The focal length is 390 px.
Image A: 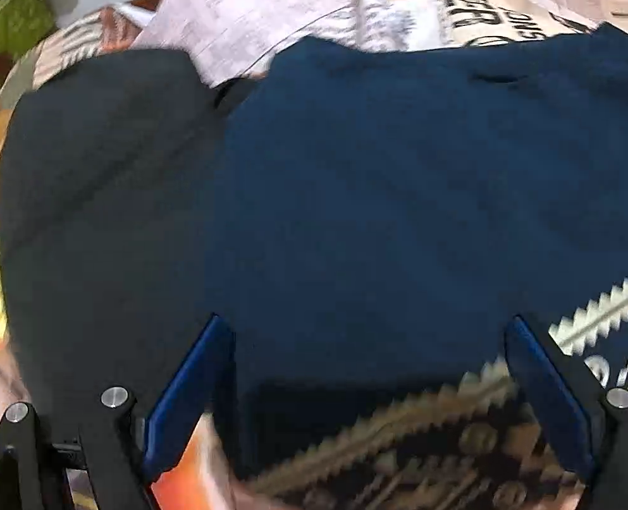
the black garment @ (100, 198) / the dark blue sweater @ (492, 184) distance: 203 millimeters.
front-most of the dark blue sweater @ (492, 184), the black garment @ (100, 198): The dark blue sweater.
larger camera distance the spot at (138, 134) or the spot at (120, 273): The spot at (138, 134).
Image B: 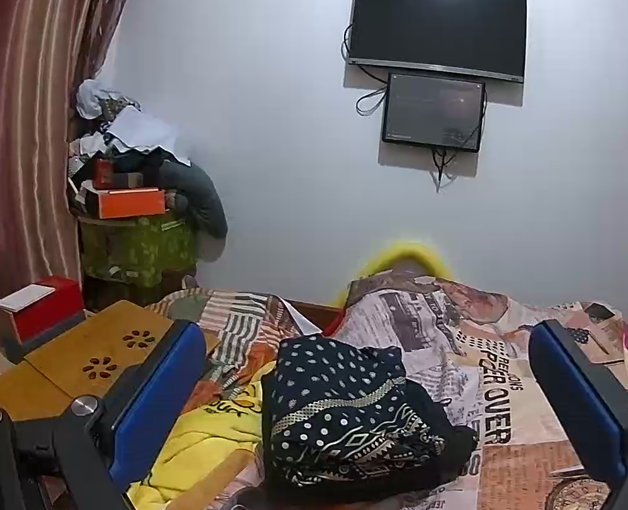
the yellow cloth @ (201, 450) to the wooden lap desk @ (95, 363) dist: 391 millimeters.
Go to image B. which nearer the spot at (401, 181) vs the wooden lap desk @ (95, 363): The wooden lap desk @ (95, 363).
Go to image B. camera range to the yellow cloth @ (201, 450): 469 millimeters.
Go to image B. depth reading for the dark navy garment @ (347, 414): 442 millimeters.
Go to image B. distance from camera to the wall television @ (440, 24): 1287 millimeters.
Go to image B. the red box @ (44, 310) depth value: 883 millimeters.
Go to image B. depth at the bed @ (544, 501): 356 millimeters.
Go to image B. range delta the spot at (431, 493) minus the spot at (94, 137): -1131 millimeters.
